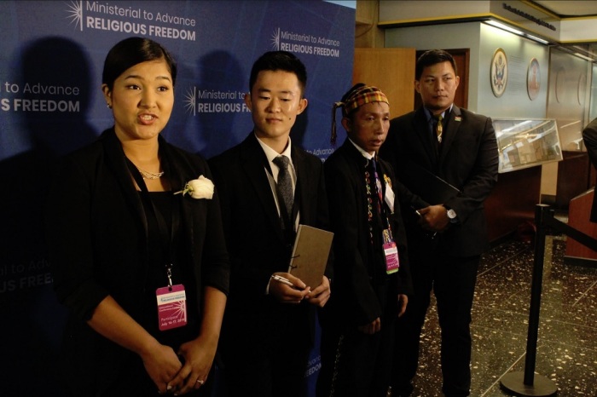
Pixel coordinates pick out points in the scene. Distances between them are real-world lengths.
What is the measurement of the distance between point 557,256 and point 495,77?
3.67 meters

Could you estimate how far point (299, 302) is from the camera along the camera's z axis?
7.02ft

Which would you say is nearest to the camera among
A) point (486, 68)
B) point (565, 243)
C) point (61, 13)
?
point (61, 13)

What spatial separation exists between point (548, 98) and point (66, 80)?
11793 mm

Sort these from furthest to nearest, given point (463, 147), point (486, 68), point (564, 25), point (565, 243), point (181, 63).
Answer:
1. point (564, 25)
2. point (486, 68)
3. point (565, 243)
4. point (463, 147)
5. point (181, 63)

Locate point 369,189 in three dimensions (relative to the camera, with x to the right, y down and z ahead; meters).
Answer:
(0.29, -0.04, 2.49)

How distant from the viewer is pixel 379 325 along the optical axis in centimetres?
245

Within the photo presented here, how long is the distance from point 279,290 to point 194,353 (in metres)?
0.44

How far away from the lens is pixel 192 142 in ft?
7.79

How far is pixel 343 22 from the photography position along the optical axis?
3141 millimetres

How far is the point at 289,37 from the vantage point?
9.12 feet

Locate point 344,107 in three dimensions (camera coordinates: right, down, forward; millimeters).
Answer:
(195, -382, 2574)

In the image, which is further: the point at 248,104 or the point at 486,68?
the point at 486,68

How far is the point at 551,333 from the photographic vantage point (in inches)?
169

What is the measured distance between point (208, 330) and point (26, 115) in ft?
2.70

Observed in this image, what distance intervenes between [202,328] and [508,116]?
30.4ft

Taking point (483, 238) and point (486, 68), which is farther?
point (486, 68)

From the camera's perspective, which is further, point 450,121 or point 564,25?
point 564,25

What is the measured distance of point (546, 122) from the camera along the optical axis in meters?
7.77

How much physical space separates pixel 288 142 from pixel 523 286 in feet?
13.0

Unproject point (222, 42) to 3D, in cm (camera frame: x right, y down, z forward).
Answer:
(-30, -62, 244)

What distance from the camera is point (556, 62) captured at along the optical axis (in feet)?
40.0

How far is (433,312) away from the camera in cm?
471
